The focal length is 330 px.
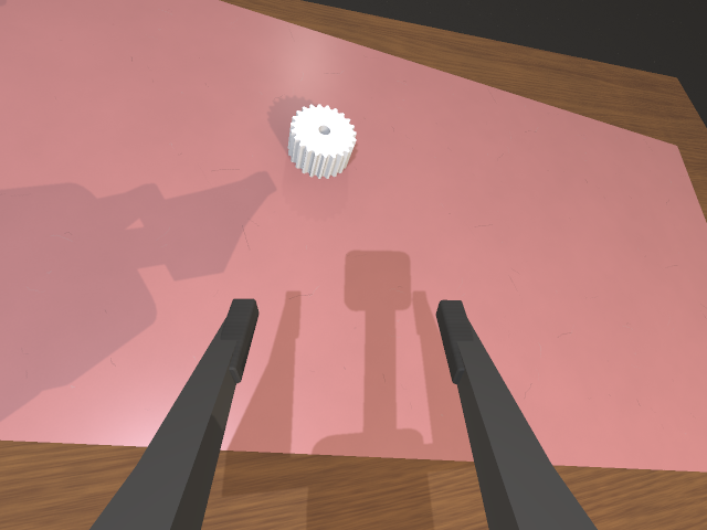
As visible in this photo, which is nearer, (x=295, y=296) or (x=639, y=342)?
(x=295, y=296)

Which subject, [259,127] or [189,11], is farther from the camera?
[189,11]

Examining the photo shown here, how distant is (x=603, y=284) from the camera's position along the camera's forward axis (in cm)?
27.2

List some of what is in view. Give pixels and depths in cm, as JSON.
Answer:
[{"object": "gear", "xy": [317, 146], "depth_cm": 21.7}]

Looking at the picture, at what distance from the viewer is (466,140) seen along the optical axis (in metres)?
0.291

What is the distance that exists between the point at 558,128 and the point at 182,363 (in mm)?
382

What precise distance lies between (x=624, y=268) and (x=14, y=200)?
0.431 metres

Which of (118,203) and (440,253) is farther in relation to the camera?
(440,253)

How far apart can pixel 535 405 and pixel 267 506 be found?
0.564 ft

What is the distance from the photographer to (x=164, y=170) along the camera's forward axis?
20.9cm

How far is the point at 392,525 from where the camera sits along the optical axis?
17.3 cm

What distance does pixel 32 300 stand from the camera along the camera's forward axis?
0.167 meters

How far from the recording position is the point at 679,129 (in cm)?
39.4

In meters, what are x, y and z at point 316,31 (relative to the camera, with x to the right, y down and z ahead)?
(-0.032, -0.204, 0.290)

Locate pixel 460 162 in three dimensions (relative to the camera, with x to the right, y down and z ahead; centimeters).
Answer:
(8.9, -8.6, 27.9)

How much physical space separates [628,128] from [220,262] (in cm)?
44.1

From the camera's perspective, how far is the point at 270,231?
213 mm

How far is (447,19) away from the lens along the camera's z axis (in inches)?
66.81
